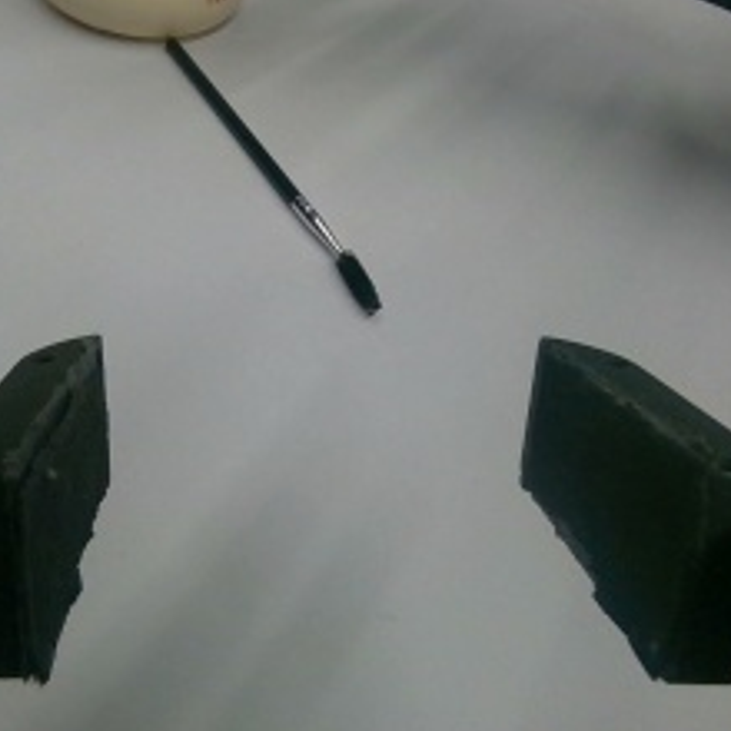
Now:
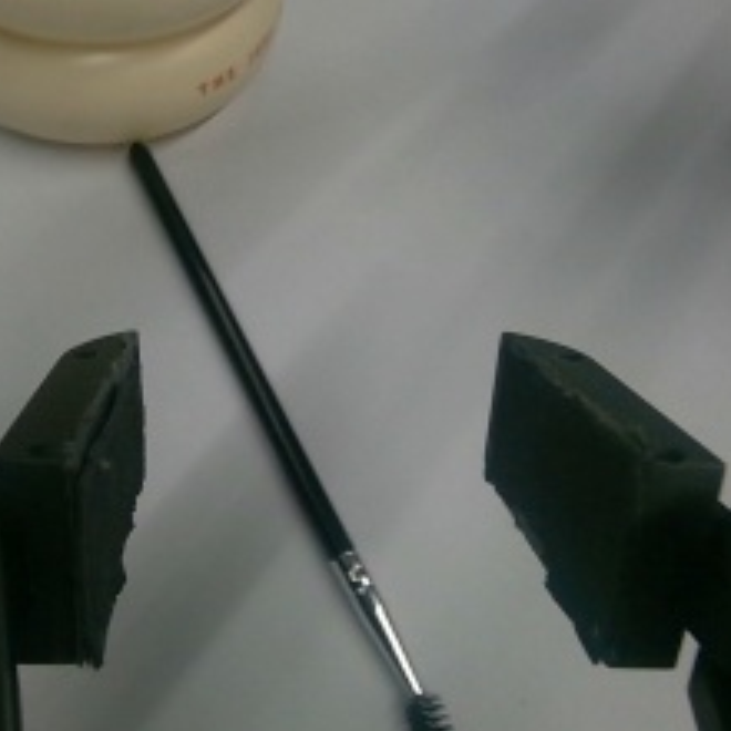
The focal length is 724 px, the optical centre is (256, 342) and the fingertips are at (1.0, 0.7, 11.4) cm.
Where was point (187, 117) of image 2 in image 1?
[203, 24]
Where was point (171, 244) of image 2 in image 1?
[213, 111]
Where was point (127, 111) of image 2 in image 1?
[168, 11]
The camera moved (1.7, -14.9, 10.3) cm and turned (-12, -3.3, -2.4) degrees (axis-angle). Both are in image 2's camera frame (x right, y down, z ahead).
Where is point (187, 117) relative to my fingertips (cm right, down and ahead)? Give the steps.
Match in image 1: (203, 24)
Lens distortion: small
Corrected for the turn = (203, 24) rotated by (12, 3.3, 2.4) degrees = (259, -179)
Parallax in y = -179 − 117 = -296 px
Pixels from centre = -179 − 342 = -521 px
Depth = (focal length × move down − pixels from centre × move ahead) ÷ parallax = (724 × (-14.9) − (-521) × 10.3) ÷ (-296) = (-10787.6 − (-5366.3)) ÷ (-296) = -5421.3 ÷ (-296) = 18.3 cm
Right of the camera = (x − centre x) × depth ÷ focal length = (187 − 256) × 18.3 ÷ 724 = -1.7 cm
Down from the camera = (y − centre y) × depth ÷ focal length = (117 − 342) × 18.3 ÷ 724 = -5.7 cm
From the fingertips = (right, down, depth) − fingertips = (-1.7, -5.7, 18.3) − (1.0, 0.7, 11.4) = (-2.7, -6.4, 6.9) cm
Would closing now pinch that exact spot? no
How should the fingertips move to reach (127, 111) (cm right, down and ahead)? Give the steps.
Match in image 1: (168, 11)
Lens distortion: small
Corrected for the turn = (168, 11) rotated by (12, 3.3, 2.4) degrees = (221, -196)
Parallax in y = -196 − 111 = -307 px
Pixels from centre = -196 − 342 = -538 px
Depth = (focal length × move down − pixels from centre × move ahead) ÷ parallax = (724 × (-14.9) − (-538) × 10.3) ÷ (-307) = (-10787.6 − (-5541.4)) ÷ (-307) = -5246.2 ÷ (-307) = 17.1 cm
Right of the camera = (x − centre x) × depth ÷ focal length = (127 − 256) × 17.1 ÷ 724 = -3.0 cm
Down from the camera = (y − centre y) × depth ÷ focal length = (111 − 342) × 17.1 ÷ 724 = -5.5 cm
From the fingertips = (right, down, depth) − fingertips = (-3.0, -5.5, 17.1) − (1.0, 0.7, 11.4) = (-4.0, -6.2, 5.7) cm
Would closing now pinch that exact spot? no
